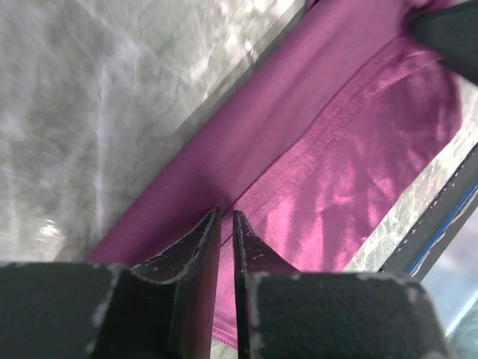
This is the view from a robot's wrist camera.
Q1. How far must the jaws travel forward to reach the level of the cloth at column 316, row 147 (millimetres)?
A1. 47 mm

Q2. Side of the cloth at column 316, row 147 with respect to the end effector: left or right?
A2. right

